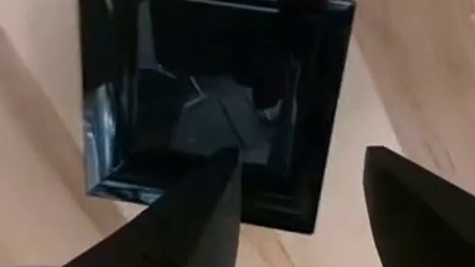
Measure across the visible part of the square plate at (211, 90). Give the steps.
Physical size: about 6.0 cm
Opposite edges: (83, 83), (333, 117)
Size in pixels = sqrt((333 - 83)^2 + (117 - 83)^2) = 252 px
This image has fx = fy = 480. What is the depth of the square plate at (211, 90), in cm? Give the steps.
Distance from the camera = focal length * physical size / size in pixels = 480 * 6.0 / 252 = 11.4 cm
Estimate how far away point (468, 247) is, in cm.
6.3
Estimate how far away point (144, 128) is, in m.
0.117
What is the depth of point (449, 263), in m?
0.068
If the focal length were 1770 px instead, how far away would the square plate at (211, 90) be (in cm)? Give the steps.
Distance from the camera = focal length * physical size / size in pixels = 1770 * 6.0 / 252 = 42.1 cm
